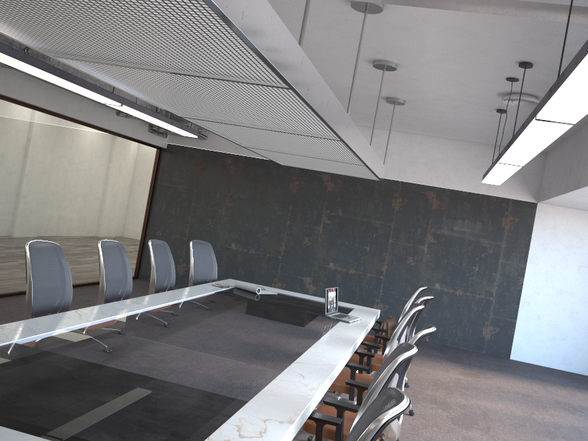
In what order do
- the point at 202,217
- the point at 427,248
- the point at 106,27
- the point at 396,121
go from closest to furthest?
1. the point at 106,27
2. the point at 396,121
3. the point at 427,248
4. the point at 202,217

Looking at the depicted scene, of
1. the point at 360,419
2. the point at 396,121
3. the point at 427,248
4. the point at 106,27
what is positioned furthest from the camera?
the point at 427,248

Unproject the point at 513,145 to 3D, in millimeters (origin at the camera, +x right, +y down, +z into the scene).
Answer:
(1567, -535, 4272)

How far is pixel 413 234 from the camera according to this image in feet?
32.9

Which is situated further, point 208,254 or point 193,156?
point 193,156

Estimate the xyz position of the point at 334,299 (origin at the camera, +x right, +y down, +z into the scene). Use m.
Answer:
(0.42, 0.80, 6.14)

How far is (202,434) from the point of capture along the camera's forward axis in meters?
2.49

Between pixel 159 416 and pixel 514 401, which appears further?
pixel 514 401

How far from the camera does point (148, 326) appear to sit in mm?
4250

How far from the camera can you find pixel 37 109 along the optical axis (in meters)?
7.68

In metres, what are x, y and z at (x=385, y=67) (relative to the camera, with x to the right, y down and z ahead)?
(0.93, -1.54, 6.07)

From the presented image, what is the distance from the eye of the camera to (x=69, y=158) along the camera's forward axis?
28.1 ft

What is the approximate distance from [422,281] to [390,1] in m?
6.82

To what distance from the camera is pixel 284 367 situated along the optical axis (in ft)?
12.3

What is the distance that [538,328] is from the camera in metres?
9.55

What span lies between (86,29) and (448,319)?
27.6 feet

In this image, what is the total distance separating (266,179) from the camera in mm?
10645

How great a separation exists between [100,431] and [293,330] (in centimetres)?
272

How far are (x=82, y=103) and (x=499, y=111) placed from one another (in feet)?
18.1

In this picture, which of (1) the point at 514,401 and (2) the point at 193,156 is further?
(2) the point at 193,156

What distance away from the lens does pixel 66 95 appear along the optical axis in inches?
317

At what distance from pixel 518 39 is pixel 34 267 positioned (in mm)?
4016

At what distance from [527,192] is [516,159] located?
16.9 ft
